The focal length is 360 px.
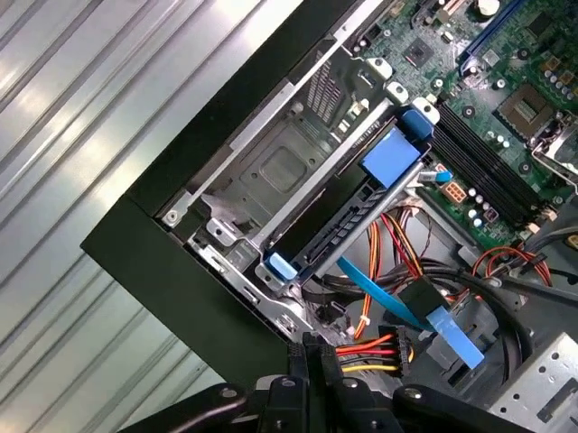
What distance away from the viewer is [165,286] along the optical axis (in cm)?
17.6

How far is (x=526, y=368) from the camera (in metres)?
0.190

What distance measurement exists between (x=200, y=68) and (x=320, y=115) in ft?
0.421

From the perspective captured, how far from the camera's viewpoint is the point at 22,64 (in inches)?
13.42

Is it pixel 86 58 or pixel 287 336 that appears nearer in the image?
pixel 287 336

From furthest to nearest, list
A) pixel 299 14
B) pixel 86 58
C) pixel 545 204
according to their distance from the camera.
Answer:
pixel 86 58
pixel 545 204
pixel 299 14

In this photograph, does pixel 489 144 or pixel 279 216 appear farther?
pixel 489 144

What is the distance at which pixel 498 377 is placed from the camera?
0.778 ft

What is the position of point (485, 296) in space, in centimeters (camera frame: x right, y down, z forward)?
(15.4, 5.9, 27.7)

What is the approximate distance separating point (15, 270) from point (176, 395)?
20.2 cm

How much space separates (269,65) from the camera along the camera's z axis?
173 millimetres

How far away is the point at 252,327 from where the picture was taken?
177 millimetres

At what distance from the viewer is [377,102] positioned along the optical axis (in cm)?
20.3

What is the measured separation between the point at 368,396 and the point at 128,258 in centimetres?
13.0

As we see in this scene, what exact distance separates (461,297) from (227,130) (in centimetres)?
23.3

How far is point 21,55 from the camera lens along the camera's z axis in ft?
1.117

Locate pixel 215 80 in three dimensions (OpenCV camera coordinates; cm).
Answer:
(-7.2, -13.7, 34.6)
